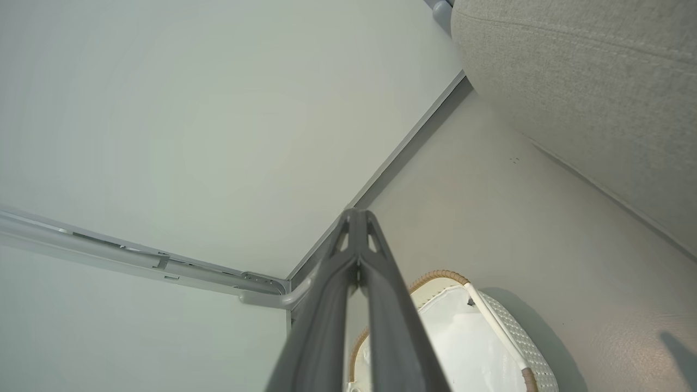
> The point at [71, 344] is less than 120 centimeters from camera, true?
yes
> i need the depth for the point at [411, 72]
64.3 centimeters
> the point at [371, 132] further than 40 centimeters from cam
yes
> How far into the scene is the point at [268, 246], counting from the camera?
90.7 centimeters
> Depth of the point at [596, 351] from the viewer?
34.0 centimeters
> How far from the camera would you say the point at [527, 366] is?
27.1 centimeters
